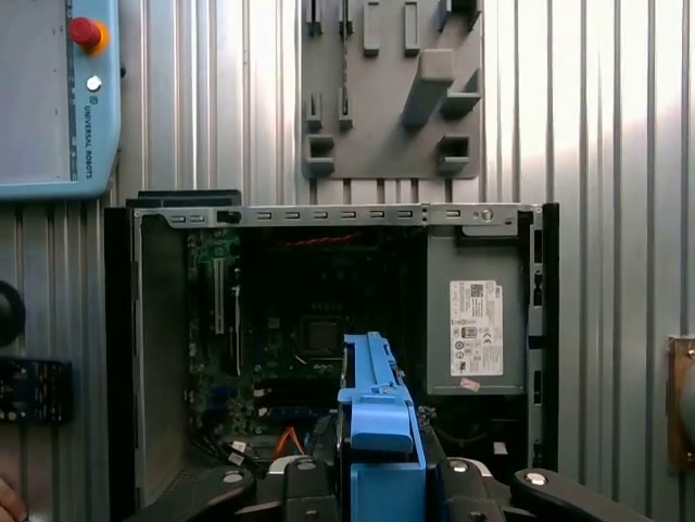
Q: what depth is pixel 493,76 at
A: 50.3 cm, roughly.
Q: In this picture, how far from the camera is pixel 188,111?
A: The depth is 50.8 cm.
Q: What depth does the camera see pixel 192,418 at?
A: Roughly 48.9 cm.
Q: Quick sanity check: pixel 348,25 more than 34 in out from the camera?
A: No
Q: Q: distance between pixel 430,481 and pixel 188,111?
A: It comes to 50.6 cm.
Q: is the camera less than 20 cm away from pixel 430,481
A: Yes
